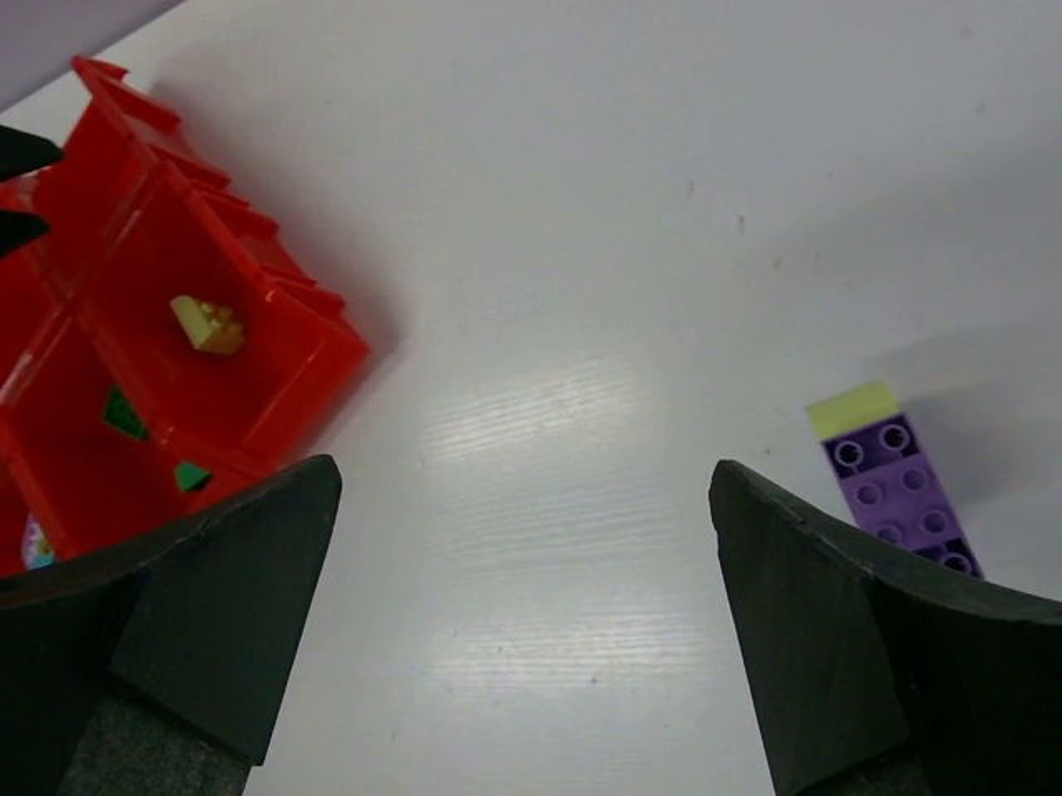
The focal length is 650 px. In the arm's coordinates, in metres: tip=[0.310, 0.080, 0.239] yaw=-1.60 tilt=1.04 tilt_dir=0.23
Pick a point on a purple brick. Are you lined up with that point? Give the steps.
Purple brick: pixel (890, 485)
Where the gripper would land if lowered vertically: (708, 469)
Offset right in the picture ≈ 0.083 m
Offset up in the picture ≈ -0.006 m
Picture right, in the arm's axes = (cos(yaw), sin(yaw)) = (cos(-1.60), sin(-1.60)) = (-0.029, -1.000)
Picture up, in the arm's axes = (-sin(yaw), cos(yaw)) = (1.000, -0.029)
Move = offset right · picture right + offset up · picture up = 0.083 · (-0.029, -1.000) + (-0.006) · (1.000, -0.029) = (-0.008, -0.083) m
Goal = tip + move = (0.310, 0.080) + (-0.008, -0.083) = (0.302, -0.003) m
Distance to move = √((-0.008)² + (-0.083)²) = 0.083 m
Lined up (within 0.02 m)? 0.083 ≥ 0.02, so no
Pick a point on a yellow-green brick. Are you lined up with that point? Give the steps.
Yellow-green brick: pixel (865, 405)
Where the gripper would land if lowered vertically: (708, 469)
Offset right in the picture ≈ 0.076 m
Offset up in the picture ≈ 0.025 m
Picture right, in the arm's axes = (cos(yaw), sin(yaw)) = (cos(-1.60), sin(-1.60)) = (-0.029, -1.000)
Picture up, in the arm's axes = (-sin(yaw), cos(yaw)) = (1.000, -0.029)
Move = offset right · picture right + offset up · picture up = 0.076 · (-0.029, -1.000) + 0.025 · (1.000, -0.029) = (0.023, -0.077) m
Goal = tip + move = (0.310, 0.080) + (0.023, -0.077) = (0.333, 0.003) m
Distance to move = √(0.023² + (-0.077)²) = 0.080 m
Lined up (within 0.02 m)? 0.080 ≥ 0.02, so no
